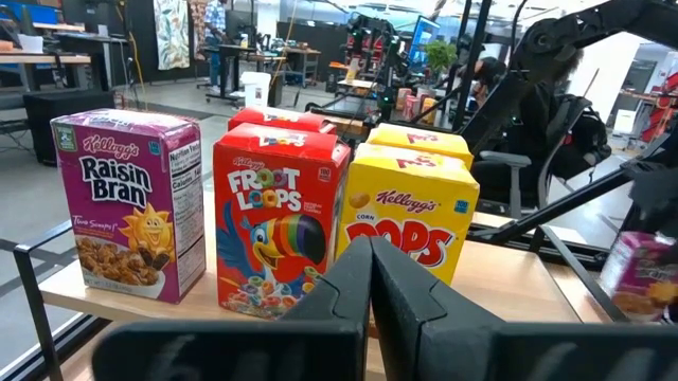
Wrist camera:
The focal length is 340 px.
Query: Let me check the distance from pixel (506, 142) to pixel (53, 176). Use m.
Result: ~3.166m
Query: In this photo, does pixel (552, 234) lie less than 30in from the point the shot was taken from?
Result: yes
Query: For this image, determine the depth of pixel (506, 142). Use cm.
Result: ~171.3cm
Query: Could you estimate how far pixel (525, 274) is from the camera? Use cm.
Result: ~32.9cm
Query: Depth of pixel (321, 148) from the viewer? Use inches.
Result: ~7.7in
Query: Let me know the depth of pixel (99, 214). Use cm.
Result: ~21.6cm
